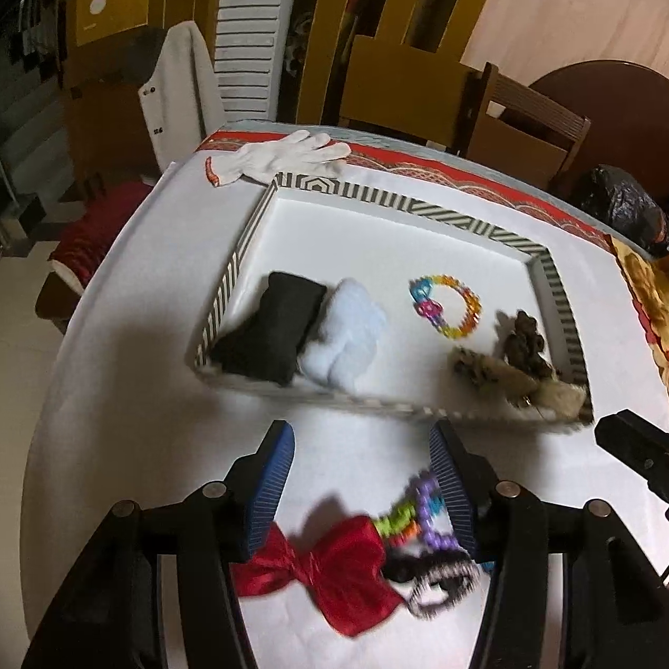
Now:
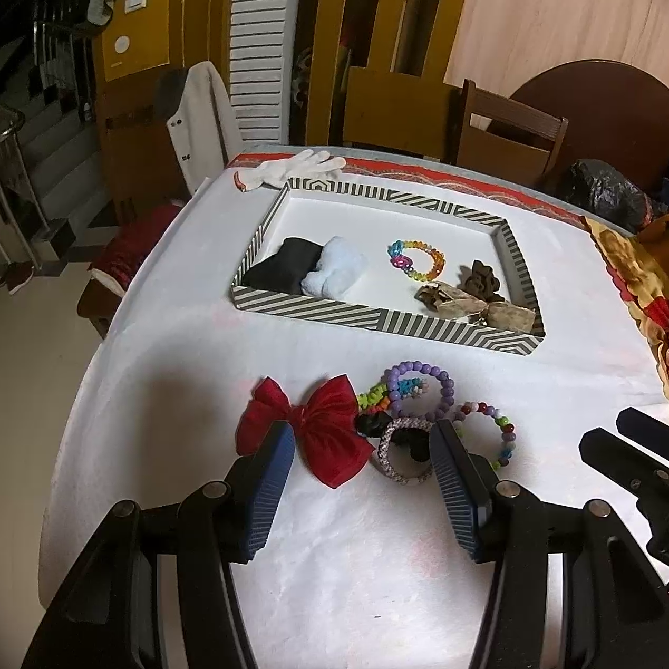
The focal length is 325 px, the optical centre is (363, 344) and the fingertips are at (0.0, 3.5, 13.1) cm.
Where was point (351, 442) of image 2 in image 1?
[375, 596]
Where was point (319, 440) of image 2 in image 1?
[334, 591]
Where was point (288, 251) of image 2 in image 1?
[277, 301]
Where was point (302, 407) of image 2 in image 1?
[309, 550]
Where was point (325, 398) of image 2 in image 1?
[341, 544]
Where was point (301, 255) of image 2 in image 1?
[296, 303]
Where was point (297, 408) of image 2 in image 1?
[302, 552]
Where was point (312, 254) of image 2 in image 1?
[311, 301]
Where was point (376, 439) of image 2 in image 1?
[404, 585]
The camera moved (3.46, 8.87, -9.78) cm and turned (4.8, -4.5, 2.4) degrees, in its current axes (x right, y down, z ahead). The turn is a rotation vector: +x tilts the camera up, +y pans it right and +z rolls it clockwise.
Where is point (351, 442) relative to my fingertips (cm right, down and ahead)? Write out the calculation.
In image 1: (375, 596)
Lens distortion: too large to triangulate
Depth ~ 23.2 cm
Right of the camera ~ -0.9 cm
Down from the camera ~ 7.2 cm
From the fingertips = (right, down, depth) - fingertips = (-0.9, 7.2, 23.2) - (0.0, 3.5, 13.1) = (-0.9, 3.7, 10.1) cm
Between the fingers? no
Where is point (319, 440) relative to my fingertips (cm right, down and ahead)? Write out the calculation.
In image 1: (334, 591)
Lens distortion: too large to triangulate
Depth ~ 23.7 cm
Right of the camera ~ -3.4 cm
Down from the camera ~ 7.4 cm
From the fingertips = (right, down, depth) - fingertips = (-3.4, 7.4, 23.7) - (0.0, 3.5, 13.1) = (-3.4, 3.9, 10.6) cm
Between the fingers? no
